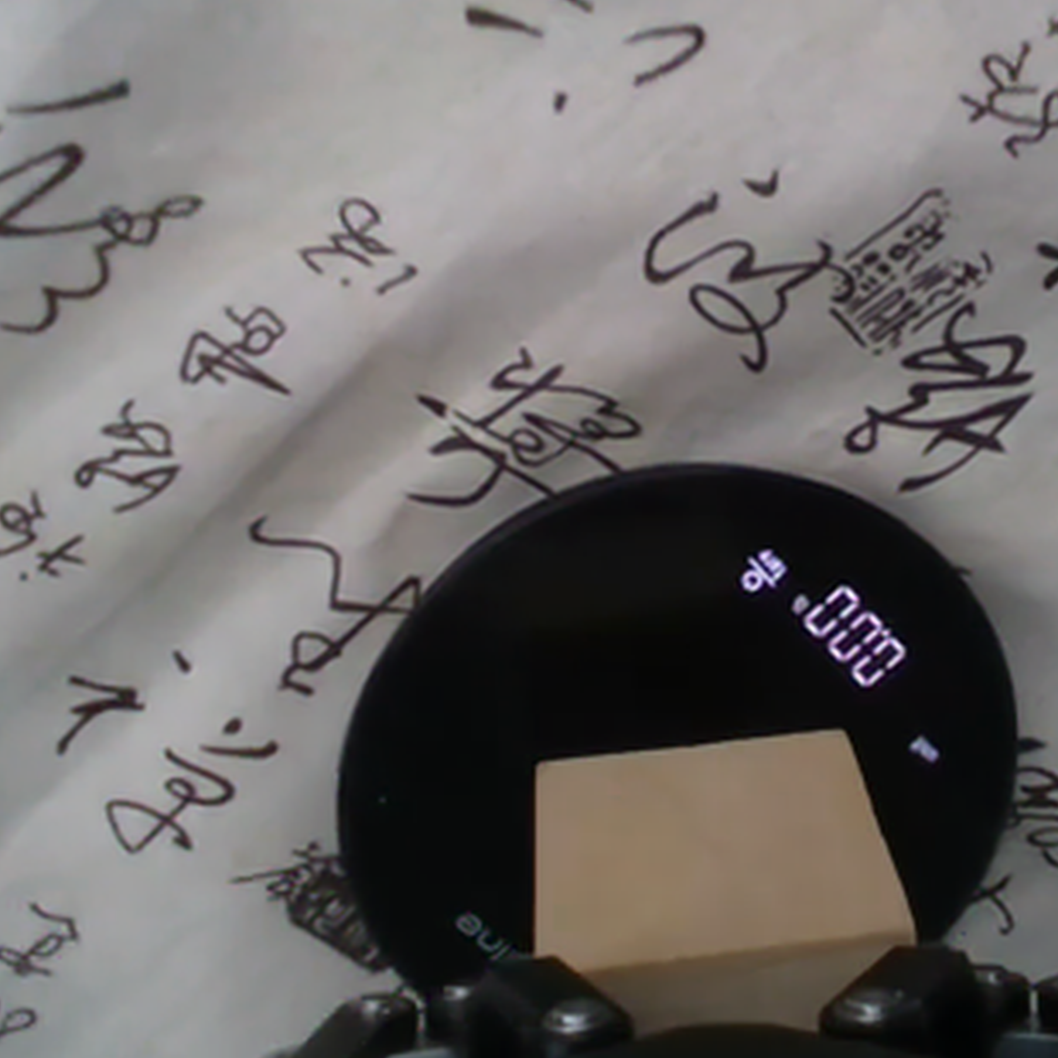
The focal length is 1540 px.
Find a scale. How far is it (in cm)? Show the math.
Pixel: (694, 609)
Endpoints: (345, 750), (1008, 682)
Size in the image = √((1008 - 345)² + (750 - 682)²) = 666 px
Actual size ≈ 13.7 cm
Depth = focal length × actual size / size in the image = 1540 × 13.7 / 666 = 31.7 cm
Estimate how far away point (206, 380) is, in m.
0.287
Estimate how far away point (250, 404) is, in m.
0.290
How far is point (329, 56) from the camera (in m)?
0.275
